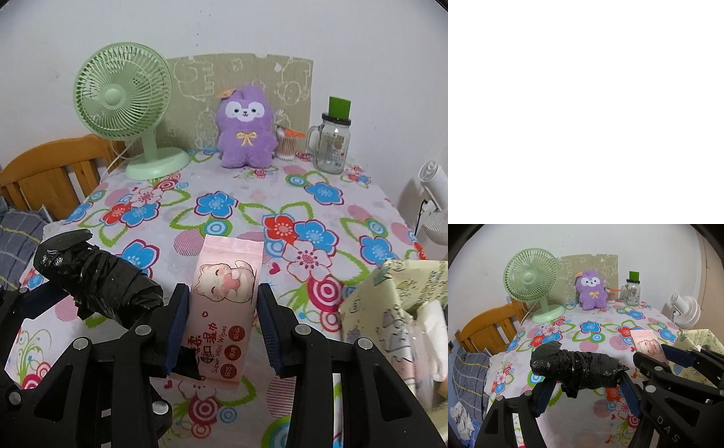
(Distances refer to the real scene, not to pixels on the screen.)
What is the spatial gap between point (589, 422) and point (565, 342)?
228mm

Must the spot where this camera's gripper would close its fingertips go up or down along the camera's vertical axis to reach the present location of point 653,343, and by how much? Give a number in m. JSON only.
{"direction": "up", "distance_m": 0.036}

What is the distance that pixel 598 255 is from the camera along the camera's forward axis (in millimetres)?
422

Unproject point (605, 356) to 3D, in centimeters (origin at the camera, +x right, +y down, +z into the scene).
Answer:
(2.0, 1.3, 11.8)

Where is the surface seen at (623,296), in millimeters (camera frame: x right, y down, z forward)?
(193, -258, 503)

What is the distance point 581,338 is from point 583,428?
24.5 centimetres

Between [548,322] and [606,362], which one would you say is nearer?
[606,362]

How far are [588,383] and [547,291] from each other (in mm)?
376

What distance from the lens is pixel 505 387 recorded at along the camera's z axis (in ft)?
0.653

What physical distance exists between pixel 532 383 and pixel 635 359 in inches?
8.73

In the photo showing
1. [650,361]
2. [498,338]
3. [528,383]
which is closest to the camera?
[650,361]

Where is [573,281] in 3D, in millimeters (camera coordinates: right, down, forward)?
(-77, -343, 502)

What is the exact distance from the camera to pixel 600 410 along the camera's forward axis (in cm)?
16.4

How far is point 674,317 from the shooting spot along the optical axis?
0.573 meters

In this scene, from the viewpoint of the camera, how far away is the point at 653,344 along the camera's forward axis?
12.0cm

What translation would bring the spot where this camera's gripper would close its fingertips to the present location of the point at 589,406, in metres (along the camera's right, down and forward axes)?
(0.004, 0.080, 0.040)

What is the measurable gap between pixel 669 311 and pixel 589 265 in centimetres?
78.3

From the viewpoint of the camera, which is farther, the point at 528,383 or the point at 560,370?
the point at 528,383

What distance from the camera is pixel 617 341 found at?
297 millimetres

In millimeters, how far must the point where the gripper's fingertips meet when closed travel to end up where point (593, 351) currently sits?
146

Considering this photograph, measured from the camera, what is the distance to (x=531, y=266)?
0.244 metres

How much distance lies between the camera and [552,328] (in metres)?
0.389

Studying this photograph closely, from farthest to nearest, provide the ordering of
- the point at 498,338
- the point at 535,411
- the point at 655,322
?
the point at 498,338, the point at 655,322, the point at 535,411

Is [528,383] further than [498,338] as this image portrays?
No

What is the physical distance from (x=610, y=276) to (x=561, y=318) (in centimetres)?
37.7

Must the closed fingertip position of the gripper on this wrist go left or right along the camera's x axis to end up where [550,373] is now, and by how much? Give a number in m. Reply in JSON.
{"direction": "left", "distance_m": 0.032}

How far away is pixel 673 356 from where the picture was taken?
9.9cm
